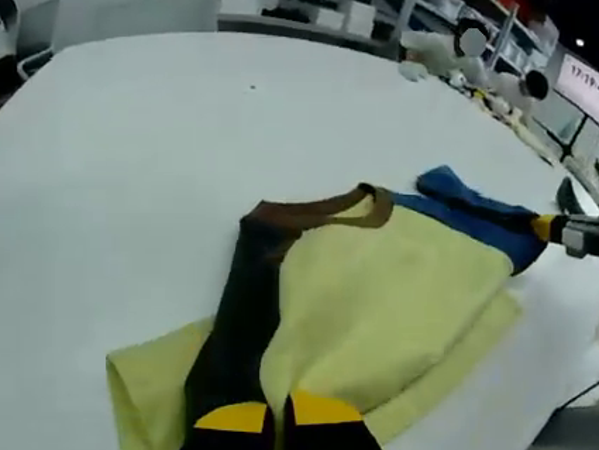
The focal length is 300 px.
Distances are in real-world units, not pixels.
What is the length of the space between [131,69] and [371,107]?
46.9 cm

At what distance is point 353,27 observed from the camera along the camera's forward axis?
6.722ft

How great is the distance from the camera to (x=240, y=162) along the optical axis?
0.980 feet

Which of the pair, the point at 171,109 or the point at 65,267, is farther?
the point at 171,109

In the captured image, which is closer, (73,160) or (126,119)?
(73,160)

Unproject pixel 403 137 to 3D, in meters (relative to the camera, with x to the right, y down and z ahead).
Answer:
(0.177, -0.150, 0.471)

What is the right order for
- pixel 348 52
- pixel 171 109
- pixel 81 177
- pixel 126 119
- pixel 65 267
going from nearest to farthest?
pixel 65 267 → pixel 81 177 → pixel 126 119 → pixel 171 109 → pixel 348 52

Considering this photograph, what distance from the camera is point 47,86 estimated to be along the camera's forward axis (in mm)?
385

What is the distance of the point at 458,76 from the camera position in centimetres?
118.2

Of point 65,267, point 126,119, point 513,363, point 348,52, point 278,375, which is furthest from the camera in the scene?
point 348,52

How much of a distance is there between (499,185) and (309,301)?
51.6 centimetres

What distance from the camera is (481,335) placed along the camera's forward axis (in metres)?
0.219

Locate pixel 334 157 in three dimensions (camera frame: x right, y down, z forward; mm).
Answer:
(43, -81, 352)

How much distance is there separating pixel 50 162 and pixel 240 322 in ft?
0.945

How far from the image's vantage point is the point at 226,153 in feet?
1.004

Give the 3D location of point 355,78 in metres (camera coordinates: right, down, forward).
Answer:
(0.148, -0.372, 0.684)

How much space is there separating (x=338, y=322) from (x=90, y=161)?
286 millimetres

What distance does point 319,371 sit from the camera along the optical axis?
12.9 centimetres

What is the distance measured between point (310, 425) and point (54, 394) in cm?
15.5

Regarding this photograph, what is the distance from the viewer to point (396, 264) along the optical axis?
0.211 meters

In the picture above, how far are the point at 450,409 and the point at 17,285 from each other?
13.26 inches

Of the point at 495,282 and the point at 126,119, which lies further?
the point at 126,119

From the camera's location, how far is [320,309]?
6.19 inches
